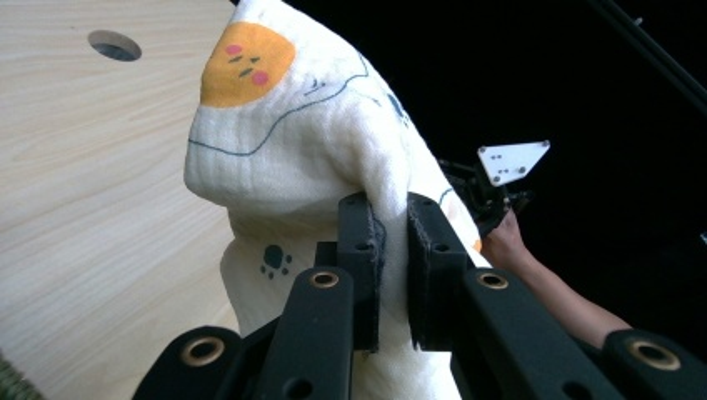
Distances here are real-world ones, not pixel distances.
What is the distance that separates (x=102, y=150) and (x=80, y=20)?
0.183m

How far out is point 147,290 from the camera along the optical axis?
10.60 inches

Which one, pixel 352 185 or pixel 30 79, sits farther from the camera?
pixel 30 79

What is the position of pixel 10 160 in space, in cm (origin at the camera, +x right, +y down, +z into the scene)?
(-25.6, -3.0, 26.8)

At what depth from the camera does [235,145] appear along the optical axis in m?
0.109

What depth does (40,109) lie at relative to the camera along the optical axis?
305 mm

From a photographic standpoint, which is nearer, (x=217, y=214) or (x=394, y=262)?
(x=394, y=262)

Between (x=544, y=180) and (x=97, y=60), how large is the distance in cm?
120.4

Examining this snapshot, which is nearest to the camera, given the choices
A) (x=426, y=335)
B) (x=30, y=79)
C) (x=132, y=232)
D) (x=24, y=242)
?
(x=426, y=335)

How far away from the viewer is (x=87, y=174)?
29.4 cm

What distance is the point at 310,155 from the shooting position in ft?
0.343

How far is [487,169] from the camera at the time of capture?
1.377 ft

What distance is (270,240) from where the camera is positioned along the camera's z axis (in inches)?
5.59

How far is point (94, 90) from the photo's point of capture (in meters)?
0.345

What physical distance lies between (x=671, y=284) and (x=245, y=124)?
1.532 m

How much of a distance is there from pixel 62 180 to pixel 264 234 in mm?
238

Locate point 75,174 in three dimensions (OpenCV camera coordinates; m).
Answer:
(-0.224, -0.021, 0.289)
